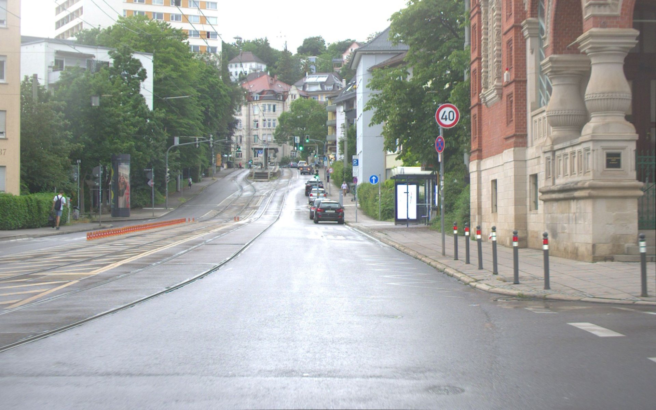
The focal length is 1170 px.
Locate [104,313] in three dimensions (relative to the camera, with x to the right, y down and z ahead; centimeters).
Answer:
(-267, 135, 1411)

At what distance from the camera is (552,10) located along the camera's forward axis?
3062 cm

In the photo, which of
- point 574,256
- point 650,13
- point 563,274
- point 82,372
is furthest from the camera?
point 650,13

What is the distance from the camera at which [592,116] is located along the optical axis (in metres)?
26.5

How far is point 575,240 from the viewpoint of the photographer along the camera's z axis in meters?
25.0

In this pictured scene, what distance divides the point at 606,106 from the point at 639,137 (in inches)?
34.7

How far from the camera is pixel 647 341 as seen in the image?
434 inches

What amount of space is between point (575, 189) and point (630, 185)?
231 cm

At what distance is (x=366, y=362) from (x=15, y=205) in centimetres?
4615

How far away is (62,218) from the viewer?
56759mm

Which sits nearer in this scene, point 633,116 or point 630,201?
point 630,201

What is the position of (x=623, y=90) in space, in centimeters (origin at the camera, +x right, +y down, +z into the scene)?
(580, -214, 2279)

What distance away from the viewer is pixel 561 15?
2654 centimetres

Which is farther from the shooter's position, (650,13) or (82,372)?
(650,13)

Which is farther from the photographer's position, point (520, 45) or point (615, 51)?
point (520, 45)

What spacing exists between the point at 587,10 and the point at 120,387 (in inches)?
779

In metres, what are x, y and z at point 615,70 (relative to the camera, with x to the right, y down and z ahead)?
(5.67, -2.53, 22.91)

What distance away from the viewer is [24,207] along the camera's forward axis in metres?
54.2

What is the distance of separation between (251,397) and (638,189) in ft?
52.5

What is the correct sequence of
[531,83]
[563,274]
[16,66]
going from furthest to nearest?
[16,66] → [531,83] → [563,274]

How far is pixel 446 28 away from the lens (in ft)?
163

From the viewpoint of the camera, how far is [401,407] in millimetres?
7881

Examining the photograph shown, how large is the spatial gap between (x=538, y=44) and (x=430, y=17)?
19.3 metres
